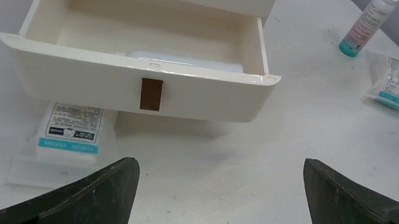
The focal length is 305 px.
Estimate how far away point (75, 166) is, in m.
0.35
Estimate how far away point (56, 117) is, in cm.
34.4
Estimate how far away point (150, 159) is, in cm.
39.9
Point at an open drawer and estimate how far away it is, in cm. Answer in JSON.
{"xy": [82, 70], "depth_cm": 28.6}
